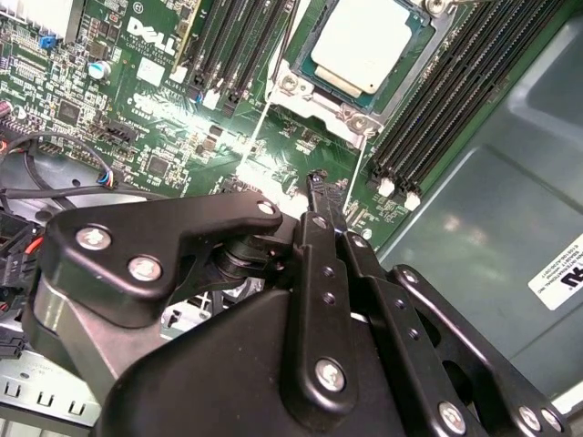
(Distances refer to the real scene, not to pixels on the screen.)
- distance the spot at (x=156, y=248) to the spot at (x=244, y=407): 4 centimeters
- depth to the spot at (x=544, y=99): 19 centimeters
- distance the spot at (x=513, y=353) to the spot at (x=274, y=274): 10 centimeters
- camera depth of the spot at (x=203, y=151): 23 centimeters
- nearest to cam (the spot at (x=365, y=356)|the spot at (x=513, y=353)): the spot at (x=365, y=356)
- the spot at (x=156, y=248)/the spot at (x=274, y=274) farther from lens: the spot at (x=274, y=274)
